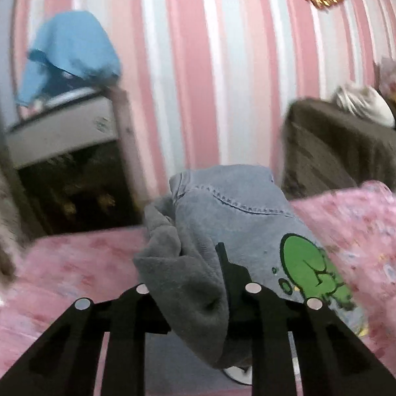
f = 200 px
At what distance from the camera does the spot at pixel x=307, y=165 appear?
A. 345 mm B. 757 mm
B
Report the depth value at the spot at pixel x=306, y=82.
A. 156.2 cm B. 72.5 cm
B
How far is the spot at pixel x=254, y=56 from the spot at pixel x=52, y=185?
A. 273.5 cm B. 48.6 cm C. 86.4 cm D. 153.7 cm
C
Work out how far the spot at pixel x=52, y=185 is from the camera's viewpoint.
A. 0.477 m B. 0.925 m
A
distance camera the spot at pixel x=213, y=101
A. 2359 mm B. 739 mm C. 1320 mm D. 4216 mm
B
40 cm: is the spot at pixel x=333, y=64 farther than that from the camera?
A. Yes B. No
A
